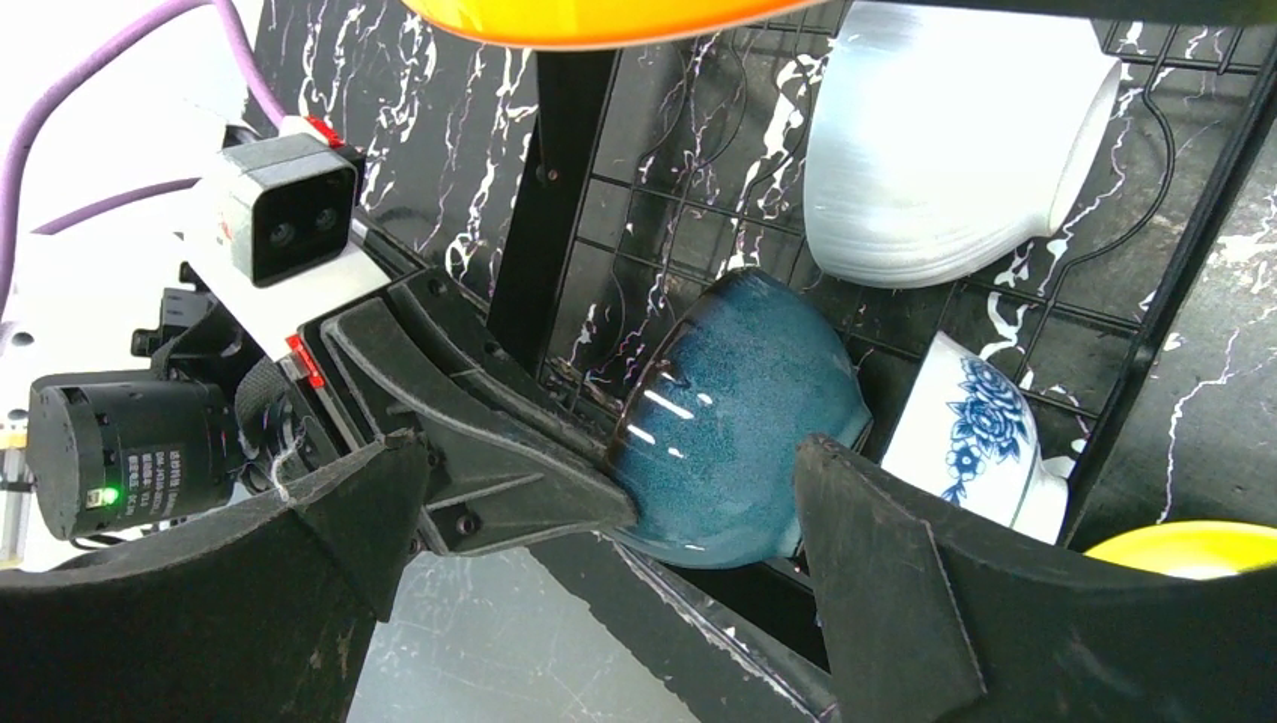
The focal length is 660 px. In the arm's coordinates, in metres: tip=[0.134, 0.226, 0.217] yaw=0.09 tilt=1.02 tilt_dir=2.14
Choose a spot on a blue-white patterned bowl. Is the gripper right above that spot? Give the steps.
Blue-white patterned bowl: at (964, 455)
Spot straight below the gripper: (750, 420)
Gap right in the image ≈ 0.057 m
Gap up in the image ≈ -0.009 m
Image right, in the arm's axes = (cos(yaw), sin(yaw)) = (cos(0.09), sin(0.09)) = (0.996, 0.090)
Image up, in the arm's axes = (-sin(yaw), cos(yaw)) = (-0.090, 0.996)
Move = gap right × image right + gap up × image up = 0.057 × (0.996, 0.090) + (-0.009) × (-0.090, 0.996) = (0.058, -0.004) m
Goal = tip + move = (0.134, 0.226) + (0.058, -0.004) = (0.192, 0.222) m
Length of the move = √(0.058² + (-0.004)²) = 0.058 m
Lined up (within 0.02 m)? 0.058 ≥ 0.02, so no
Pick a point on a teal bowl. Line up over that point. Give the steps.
Teal bowl: at (747, 383)
Spot straight below the gripper: (750, 420)
Gap right in the image ≈ -0.002 m
Gap up in the image ≈ 0.011 m
Image right, in the arm's axes = (cos(yaw), sin(yaw)) = (cos(0.09), sin(0.09)) = (0.996, 0.090)
Image up, in the arm's axes = (-sin(yaw), cos(yaw)) = (-0.090, 0.996)
Move = gap right × image right + gap up × image up = -0.002 × (0.996, 0.090) + 0.011 × (-0.090, 0.996) = (-0.003, 0.011) m
Goal = tip + move = (0.134, 0.226) + (-0.003, 0.011) = (0.131, 0.237) m
Length of the move = √((-0.003)² + 0.011²) = 0.011 m
Lined up already (within 0.02 m)? 0.011 < 0.02, so yes
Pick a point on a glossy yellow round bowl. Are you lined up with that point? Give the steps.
Glossy yellow round bowl: at (1199, 550)
Spot straight below the gripper: (750, 420)
Gap right in the image ≈ 0.117 m
Gap up in the image ≈ -0.044 m
Image right, in the arm's axes = (cos(yaw), sin(yaw)) = (cos(0.09), sin(0.09)) = (0.996, 0.090)
Image up, in the arm's axes = (-sin(yaw), cos(yaw)) = (-0.090, 0.996)
Move = gap right × image right + gap up × image up = 0.117 × (0.996, 0.090) + (-0.044) × (-0.090, 0.996) = (0.120, -0.033) m
Goal = tip + move = (0.134, 0.226) + (0.120, -0.033) = (0.254, 0.193) m
Length of the move = √(0.120² + (-0.033)²) = 0.124 m
Lined up (within 0.02 m)? 0.124 ≥ 0.02, so no
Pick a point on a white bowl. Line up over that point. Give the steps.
White bowl: at (969, 94)
Spot straight below the gripper: (750, 420)
Gap right in the image ≈ 0.062 m
Gap up in the image ≈ 0.093 m
Image right, in the arm's axes = (cos(yaw), sin(yaw)) = (cos(0.09), sin(0.09)) = (0.996, 0.090)
Image up, in the arm's axes = (-sin(yaw), cos(yaw)) = (-0.090, 0.996)
Move = gap right × image right + gap up × image up = 0.062 × (0.996, 0.090) + 0.093 × (-0.090, 0.996) = (0.053, 0.098) m
Goal = tip + move = (0.134, 0.226) + (0.053, 0.098) = (0.187, 0.324) m
Length of the move = √(0.053² + 0.098²) = 0.111 m
Lined up already (within 0.02 m)? 0.111 ≥ 0.02, so no
